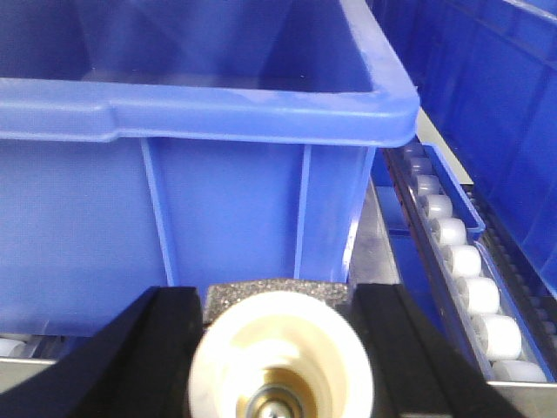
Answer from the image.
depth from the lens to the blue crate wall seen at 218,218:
8.4 inches
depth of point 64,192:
7.9 inches
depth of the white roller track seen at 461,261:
13.5 inches
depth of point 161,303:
3.9 inches
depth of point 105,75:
23.6 inches
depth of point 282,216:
8.4 inches
